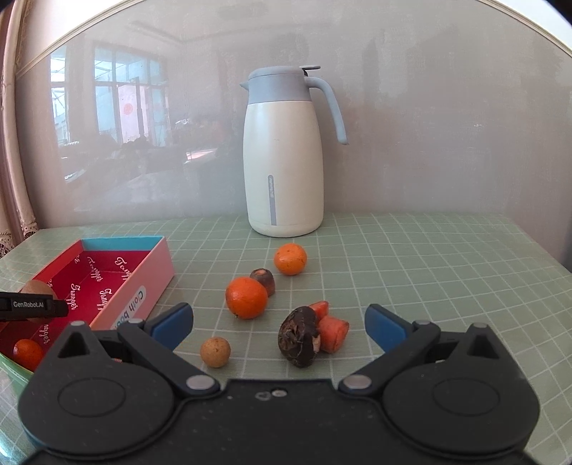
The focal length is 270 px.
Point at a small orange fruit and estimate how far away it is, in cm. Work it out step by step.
Position in the image: (247, 296)
Opposite edges: (226, 289), (265, 305)
Span in the image = √((265 − 226)² + (305 − 289)²) = 42 px
Physical span ≈ 4.1 cm
Depth = focal length × physical span / span in the image = 270 × 4.1 / 42 = 26.4 cm
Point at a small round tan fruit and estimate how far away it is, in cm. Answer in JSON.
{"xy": [215, 349], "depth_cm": 20.1}
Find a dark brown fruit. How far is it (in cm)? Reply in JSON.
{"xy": [299, 336], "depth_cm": 19.1}
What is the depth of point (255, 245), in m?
0.409
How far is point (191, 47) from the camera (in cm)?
40.8
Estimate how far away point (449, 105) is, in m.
0.406
